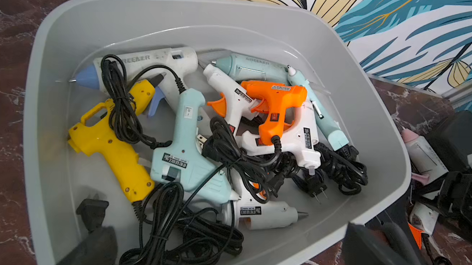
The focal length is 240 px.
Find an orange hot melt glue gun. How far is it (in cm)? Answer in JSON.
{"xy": [279, 96], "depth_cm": 33.8}
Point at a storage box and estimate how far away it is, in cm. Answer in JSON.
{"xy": [131, 23], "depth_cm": 32.8}
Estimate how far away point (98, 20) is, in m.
0.299
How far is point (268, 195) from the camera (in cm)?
26.3
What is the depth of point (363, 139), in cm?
42.2
